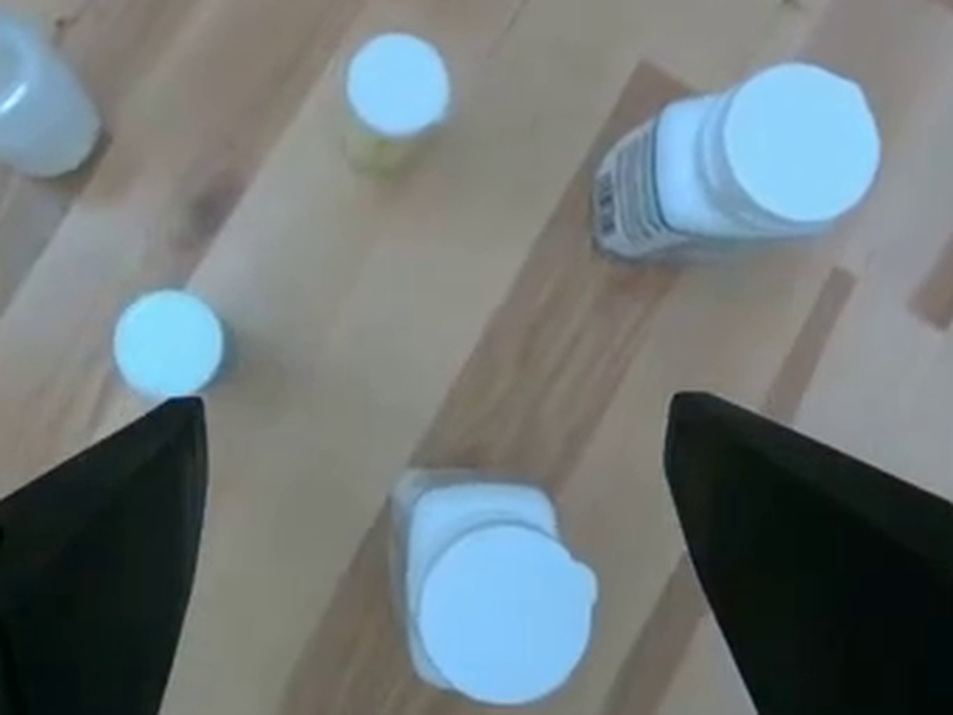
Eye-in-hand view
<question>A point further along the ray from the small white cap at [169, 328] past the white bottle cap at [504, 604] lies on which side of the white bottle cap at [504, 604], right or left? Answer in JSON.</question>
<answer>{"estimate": "right"}</answer>
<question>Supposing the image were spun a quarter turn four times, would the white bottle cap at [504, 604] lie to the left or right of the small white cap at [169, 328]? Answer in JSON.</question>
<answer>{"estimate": "right"}</answer>
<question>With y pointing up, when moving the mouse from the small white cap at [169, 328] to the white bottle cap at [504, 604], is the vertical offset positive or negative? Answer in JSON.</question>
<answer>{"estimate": "negative"}</answer>
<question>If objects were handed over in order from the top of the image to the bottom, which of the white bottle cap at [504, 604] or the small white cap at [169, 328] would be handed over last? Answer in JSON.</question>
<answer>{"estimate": "the white bottle cap"}</answer>
